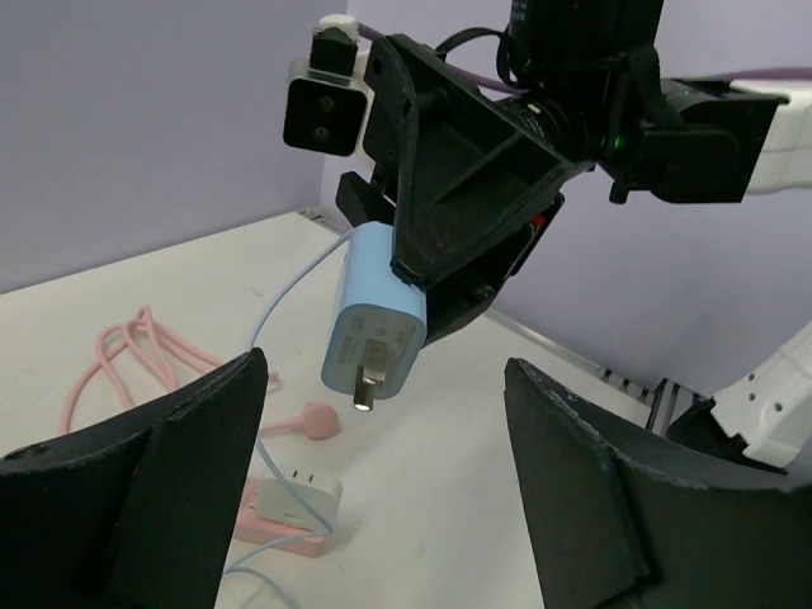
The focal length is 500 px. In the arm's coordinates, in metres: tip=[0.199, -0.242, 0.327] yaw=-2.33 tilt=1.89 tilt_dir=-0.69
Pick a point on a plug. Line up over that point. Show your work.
Plug: at (378, 326)
Going straight down, the gripper lands at: (384, 366)
Offset right in the image ≈ -0.004 m
Offset up in the image ≈ 0.002 m
Image right, in the arm's axes = (cos(yaw), sin(yaw)) = (cos(-2.33), sin(-2.33)) = (-0.688, -0.725)
Image up, in the arm's axes = (-sin(yaw), cos(yaw)) = (0.725, -0.688)
Move = offset right × image right + offset up × image up = -0.004 × (-0.688, -0.725) + 0.002 × (0.725, -0.688) = (0.004, 0.002) m
Goal = tip + move = (0.199, -0.242) + (0.004, 0.002) = (0.203, -0.240) m
Length of the move = √(0.004² + 0.002²) = 0.004 m
Lined up before moving (within 0.02 m)? 0.004 < 0.02, so yes
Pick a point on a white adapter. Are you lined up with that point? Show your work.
White adapter: at (320, 489)
Going straight down, the gripper lands at: (384, 366)
Offset right in the image ≈ -0.010 m
Offset up in the image ≈ 0.130 m, ignoring height (the point only appears below the landing spot because of the viewpoint)
Image right, in the arm's axes = (cos(yaw), sin(yaw)) = (cos(-2.33), sin(-2.33)) = (-0.688, -0.725)
Image up, in the arm's axes = (-sin(yaw), cos(yaw)) = (0.725, -0.688)
Move = offset right × image right + offset up × image up = -0.010 × (-0.688, -0.725) + 0.130 × (0.725, -0.688) = (0.101, -0.082) m
Goal = tip + move = (0.199, -0.242) + (0.101, -0.082) = (0.300, -0.324) m
Length of the move = √(0.101² + (-0.082)²) = 0.130 m
Lined up (within 0.02 m)? 0.130 ≥ 0.02, so no
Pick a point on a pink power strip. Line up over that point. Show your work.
Pink power strip: at (251, 529)
Going straight down, the gripper lands at: (384, 366)
Offset right in the image ≈ -0.059 m
Offset up in the image ≈ 0.129 m, ignoring height (the point only appears below the landing spot because of the viewpoint)
Image right, in the arm's axes = (cos(yaw), sin(yaw)) = (cos(-2.33), sin(-2.33)) = (-0.688, -0.725)
Image up, in the arm's axes = (-sin(yaw), cos(yaw)) = (0.725, -0.688)
Move = offset right × image right + offset up × image up = -0.059 × (-0.688, -0.725) + 0.129 × (0.725, -0.688) = (0.134, -0.046) m
Goal = tip + move = (0.199, -0.242) + (0.134, -0.046) = (0.333, -0.288) m
Length of the move = √(0.134² + (-0.046)²) = 0.142 m
Lined up before moving (within 0.02 m)? 0.142 ≥ 0.02, so no
